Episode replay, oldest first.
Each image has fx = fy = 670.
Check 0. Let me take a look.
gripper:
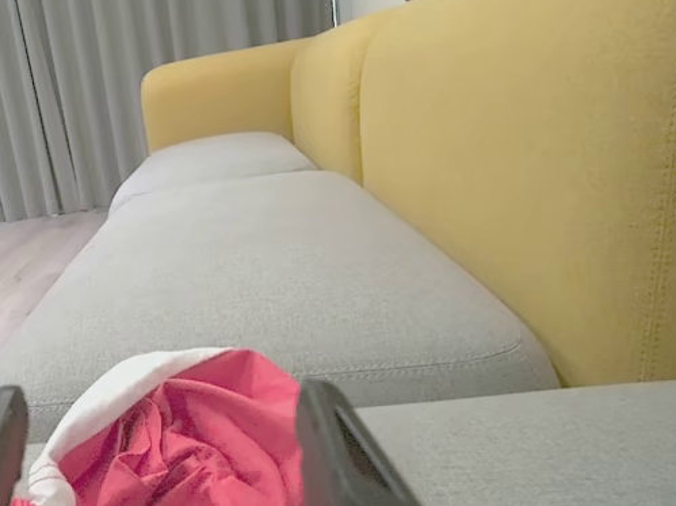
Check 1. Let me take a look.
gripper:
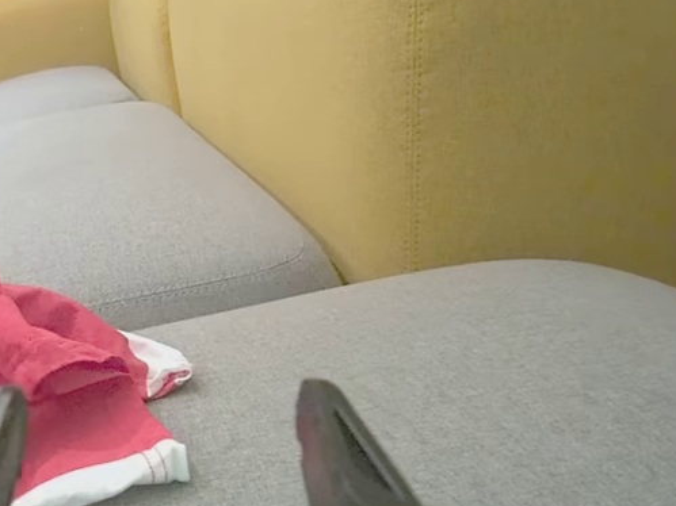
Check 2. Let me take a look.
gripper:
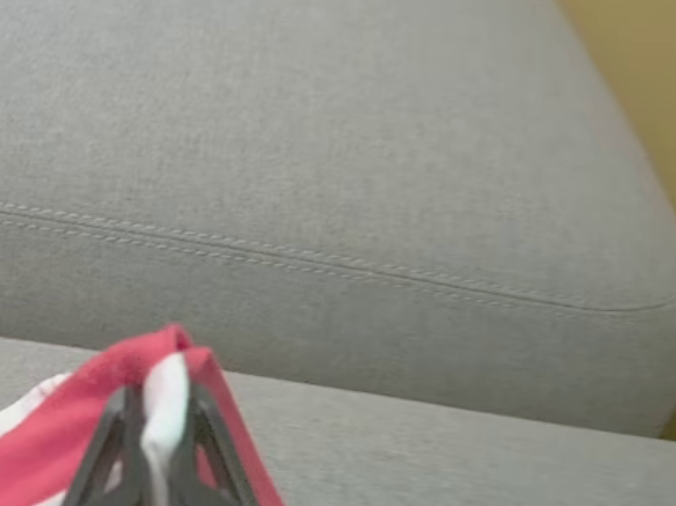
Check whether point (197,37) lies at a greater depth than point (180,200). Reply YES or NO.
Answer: YES.
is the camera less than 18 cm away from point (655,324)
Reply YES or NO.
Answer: NO.
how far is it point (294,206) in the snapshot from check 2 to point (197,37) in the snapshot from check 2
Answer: Approximately 13.8 cm.
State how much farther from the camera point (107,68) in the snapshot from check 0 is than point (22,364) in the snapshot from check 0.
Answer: Approximately 282.3 cm.
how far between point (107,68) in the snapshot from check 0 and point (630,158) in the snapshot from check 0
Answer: Approximately 328.6 cm.
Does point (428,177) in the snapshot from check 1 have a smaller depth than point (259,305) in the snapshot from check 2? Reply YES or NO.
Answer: NO.
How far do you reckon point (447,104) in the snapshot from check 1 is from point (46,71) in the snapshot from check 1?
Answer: Approximately 219.9 cm.
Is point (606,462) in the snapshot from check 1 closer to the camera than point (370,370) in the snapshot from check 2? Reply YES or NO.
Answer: YES.
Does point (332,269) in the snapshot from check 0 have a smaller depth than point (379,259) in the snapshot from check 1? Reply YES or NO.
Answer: NO.
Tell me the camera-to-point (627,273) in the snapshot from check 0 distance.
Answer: Approximately 60.2 cm.
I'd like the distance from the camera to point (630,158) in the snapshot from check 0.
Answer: Approximately 58.8 cm.
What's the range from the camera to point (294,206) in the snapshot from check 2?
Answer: Approximately 34.9 cm.
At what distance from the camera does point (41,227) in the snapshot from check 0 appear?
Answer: Approximately 317.0 cm.
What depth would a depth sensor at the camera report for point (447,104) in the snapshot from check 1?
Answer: Approximately 56.4 cm.
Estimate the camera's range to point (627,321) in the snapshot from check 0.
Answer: Approximately 60.8 cm.
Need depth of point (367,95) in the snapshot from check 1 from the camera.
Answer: Approximately 59.4 cm.
